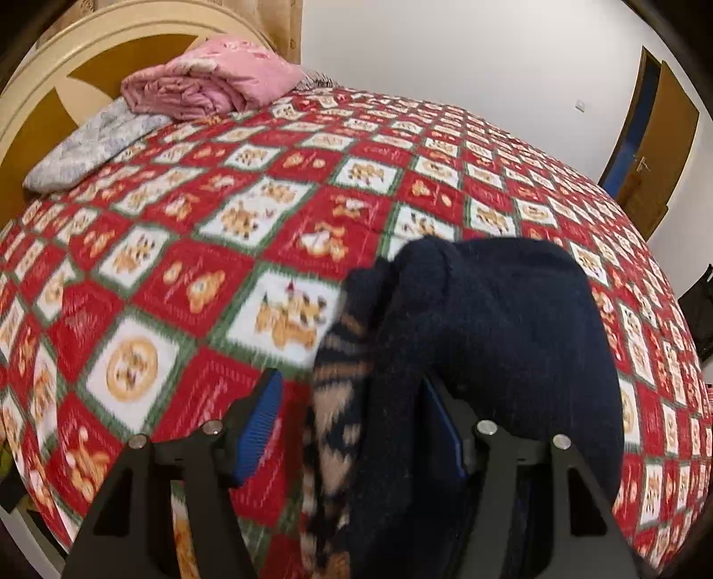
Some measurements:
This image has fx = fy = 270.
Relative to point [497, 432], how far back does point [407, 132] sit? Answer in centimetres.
48.4 centimeters more distance.
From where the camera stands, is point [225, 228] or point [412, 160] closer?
Point [225, 228], by the look of it.
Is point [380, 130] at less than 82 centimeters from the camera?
Yes
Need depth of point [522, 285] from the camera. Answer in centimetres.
Around 15.9 centimeters.
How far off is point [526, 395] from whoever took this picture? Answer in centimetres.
Looks like 10.0 centimeters.
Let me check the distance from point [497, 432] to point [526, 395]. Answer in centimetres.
About 4.6 centimeters apart.
